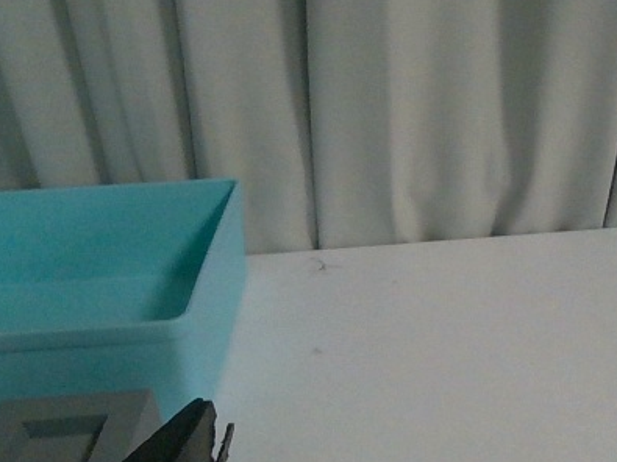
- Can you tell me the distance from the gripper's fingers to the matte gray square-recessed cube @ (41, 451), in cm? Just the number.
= 34.3
